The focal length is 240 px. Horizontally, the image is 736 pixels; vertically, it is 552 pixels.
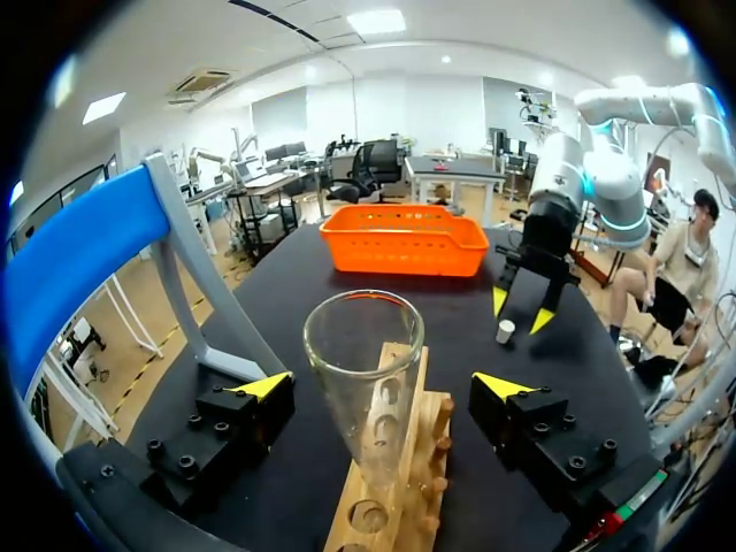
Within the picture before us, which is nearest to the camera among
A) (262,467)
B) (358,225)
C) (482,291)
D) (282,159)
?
(262,467)

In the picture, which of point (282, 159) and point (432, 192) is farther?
point (282, 159)

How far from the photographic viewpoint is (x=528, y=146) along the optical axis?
388.3cm

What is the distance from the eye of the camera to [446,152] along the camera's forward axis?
3.076 m

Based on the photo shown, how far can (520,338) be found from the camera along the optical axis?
11.54 inches

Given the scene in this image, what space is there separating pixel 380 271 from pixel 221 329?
0.297 metres

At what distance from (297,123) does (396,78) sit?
7.815ft

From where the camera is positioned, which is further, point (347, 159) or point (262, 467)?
point (347, 159)

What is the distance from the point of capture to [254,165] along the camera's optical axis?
1.825 m

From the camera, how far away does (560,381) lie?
0.226 metres

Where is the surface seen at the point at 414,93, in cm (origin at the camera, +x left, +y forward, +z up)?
(-68.6, 371.2, 388.2)

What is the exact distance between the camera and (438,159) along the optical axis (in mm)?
2229

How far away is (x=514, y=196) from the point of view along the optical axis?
3.942m

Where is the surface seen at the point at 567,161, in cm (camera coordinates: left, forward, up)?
(-30.1, 26.6, 20.3)

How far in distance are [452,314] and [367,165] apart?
236.7 centimetres

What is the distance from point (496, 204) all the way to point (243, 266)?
368.9 centimetres

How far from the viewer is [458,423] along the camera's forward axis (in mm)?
209

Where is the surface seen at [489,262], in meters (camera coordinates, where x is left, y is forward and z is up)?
(-0.221, 0.460, 0.051)

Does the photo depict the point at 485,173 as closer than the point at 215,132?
Yes

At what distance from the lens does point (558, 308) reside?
333 millimetres

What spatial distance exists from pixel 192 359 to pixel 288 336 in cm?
16.7

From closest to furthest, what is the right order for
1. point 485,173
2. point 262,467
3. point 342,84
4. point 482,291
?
point 262,467, point 482,291, point 485,173, point 342,84

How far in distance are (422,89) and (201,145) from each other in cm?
460.8
